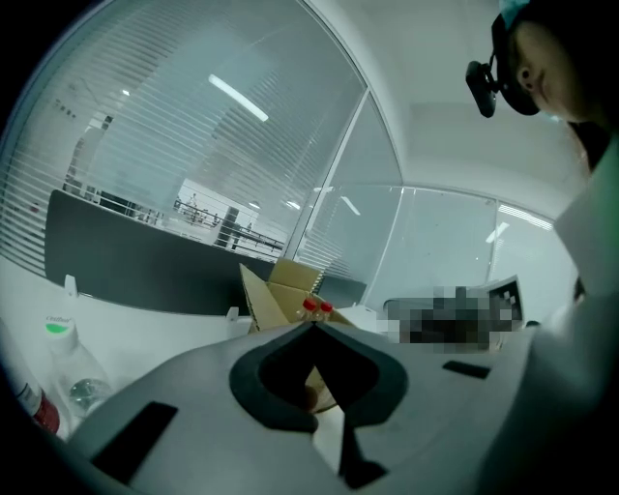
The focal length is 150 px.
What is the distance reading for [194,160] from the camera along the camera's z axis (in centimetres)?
33.1

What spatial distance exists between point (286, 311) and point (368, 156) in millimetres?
1111

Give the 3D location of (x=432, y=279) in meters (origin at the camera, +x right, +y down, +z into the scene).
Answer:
(1.233, 0.322, 1.223)

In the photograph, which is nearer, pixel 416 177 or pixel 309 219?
pixel 309 219

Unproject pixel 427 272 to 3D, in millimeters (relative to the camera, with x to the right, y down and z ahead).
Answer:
(1200, 247, 1269)

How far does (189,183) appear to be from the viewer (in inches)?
13.51

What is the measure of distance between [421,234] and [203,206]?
1853 mm

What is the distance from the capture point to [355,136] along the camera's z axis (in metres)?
0.76

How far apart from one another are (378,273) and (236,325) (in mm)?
1518

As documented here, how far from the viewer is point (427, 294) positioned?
1214 mm

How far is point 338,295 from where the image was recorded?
3.366 feet

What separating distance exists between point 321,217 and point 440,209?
1555mm

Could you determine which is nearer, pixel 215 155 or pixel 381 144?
pixel 215 155

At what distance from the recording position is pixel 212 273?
1.315 feet

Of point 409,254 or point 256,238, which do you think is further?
point 409,254

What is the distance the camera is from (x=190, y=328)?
0.33 m

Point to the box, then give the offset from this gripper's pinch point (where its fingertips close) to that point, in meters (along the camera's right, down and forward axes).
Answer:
(280, 291), offset (-0.110, 0.088, 0.352)

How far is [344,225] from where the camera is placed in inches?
35.50
